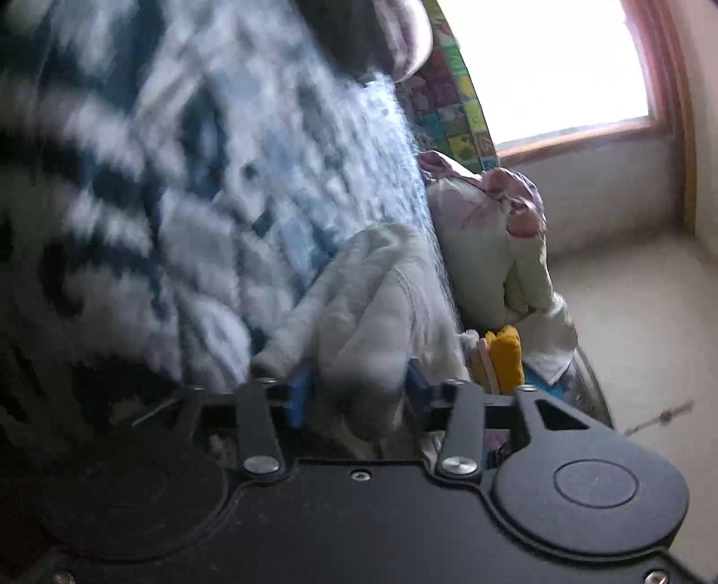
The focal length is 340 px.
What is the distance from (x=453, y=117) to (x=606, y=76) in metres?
1.10

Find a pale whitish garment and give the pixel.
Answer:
(359, 315)

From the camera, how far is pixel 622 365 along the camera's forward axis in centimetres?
121.6

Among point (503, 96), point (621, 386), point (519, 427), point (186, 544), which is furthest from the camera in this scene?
point (503, 96)

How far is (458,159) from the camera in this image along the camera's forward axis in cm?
176.0

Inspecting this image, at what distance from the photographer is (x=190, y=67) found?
12.0 cm

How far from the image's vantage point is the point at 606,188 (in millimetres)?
1683

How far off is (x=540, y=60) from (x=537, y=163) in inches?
25.49

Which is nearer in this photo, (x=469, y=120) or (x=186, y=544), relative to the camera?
(x=186, y=544)

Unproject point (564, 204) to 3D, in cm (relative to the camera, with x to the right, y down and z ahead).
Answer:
(131.4, -54.2, 181.8)

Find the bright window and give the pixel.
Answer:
[539,63]

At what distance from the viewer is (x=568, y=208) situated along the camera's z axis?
1822mm

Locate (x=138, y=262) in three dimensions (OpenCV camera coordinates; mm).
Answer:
(-76, -9, 95)

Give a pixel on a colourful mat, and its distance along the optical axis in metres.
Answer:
[453, 99], 1.566 metres

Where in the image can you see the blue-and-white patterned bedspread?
[202,157]

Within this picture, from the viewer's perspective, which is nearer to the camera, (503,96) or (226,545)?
(226,545)

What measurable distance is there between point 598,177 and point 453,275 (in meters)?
1.49

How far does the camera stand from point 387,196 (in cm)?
47.0

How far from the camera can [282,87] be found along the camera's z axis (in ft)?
0.69

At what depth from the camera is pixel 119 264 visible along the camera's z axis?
0.09 metres
